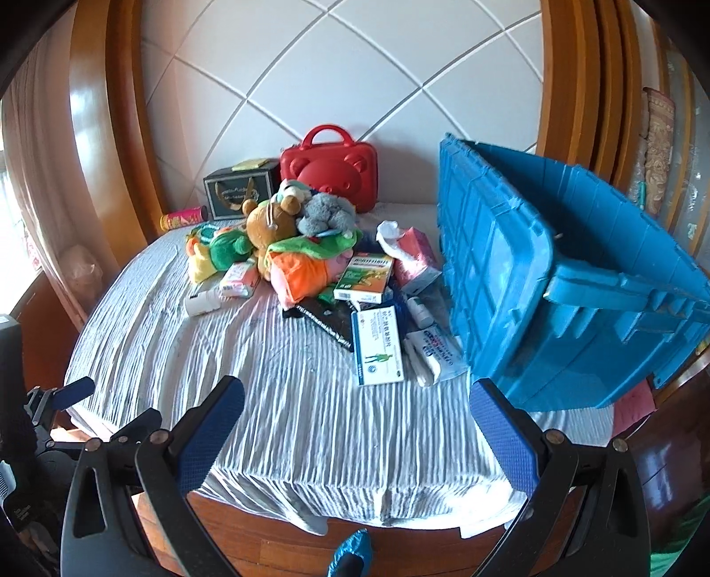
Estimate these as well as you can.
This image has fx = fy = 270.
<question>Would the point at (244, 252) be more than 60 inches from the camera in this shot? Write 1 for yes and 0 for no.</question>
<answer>0</answer>
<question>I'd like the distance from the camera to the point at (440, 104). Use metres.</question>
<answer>I'd estimate 0.705 metres.</answer>
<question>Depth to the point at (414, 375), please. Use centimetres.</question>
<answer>Estimated at 42.8 centimetres.</answer>
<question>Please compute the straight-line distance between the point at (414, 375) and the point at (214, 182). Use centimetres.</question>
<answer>~88.2 centimetres</answer>
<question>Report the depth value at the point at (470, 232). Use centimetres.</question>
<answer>Roughly 31.1 centimetres.</answer>
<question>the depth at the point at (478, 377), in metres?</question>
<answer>I'd say 0.272 metres.</answer>
